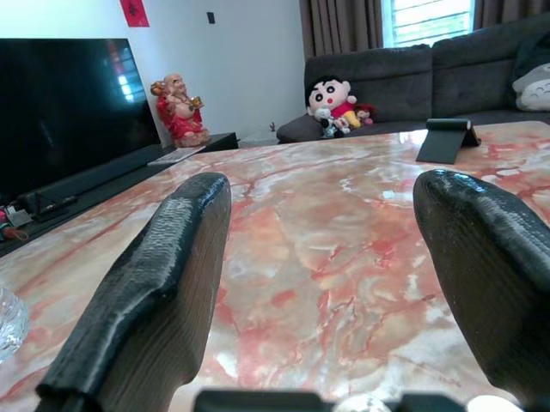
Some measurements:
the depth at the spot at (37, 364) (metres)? 0.317
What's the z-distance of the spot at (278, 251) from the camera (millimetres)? 416
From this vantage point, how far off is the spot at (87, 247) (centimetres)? 55.0
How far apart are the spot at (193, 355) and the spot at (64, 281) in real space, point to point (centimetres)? 47.0
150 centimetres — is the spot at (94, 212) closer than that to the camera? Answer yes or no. yes
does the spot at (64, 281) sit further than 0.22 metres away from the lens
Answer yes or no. yes
